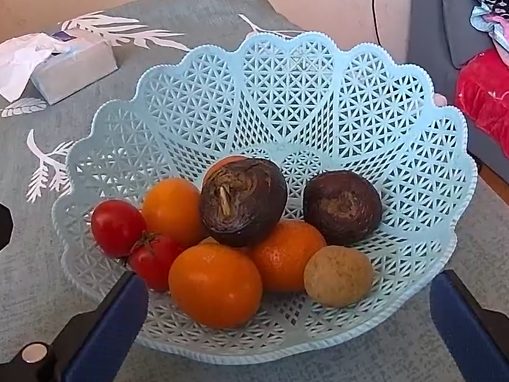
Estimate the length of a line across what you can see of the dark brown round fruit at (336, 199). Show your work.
True span ~ 4.0 cm
Opposite edges: (314, 177), (369, 233)
Span in the image = sqrt((369 - 314)**2 + (233 - 177)**2) = 78 px
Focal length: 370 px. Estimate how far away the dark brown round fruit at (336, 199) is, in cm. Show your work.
Depth = focal length * true span / span in the image = 370 * 4.0 / 78 = 19.0 cm
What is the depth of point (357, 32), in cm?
136.8
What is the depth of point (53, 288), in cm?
18.0
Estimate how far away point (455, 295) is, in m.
0.090
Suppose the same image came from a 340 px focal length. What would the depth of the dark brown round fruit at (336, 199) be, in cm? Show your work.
Depth = focal length * true span / span in the image = 340 * 4.0 / 78 = 17.4 cm
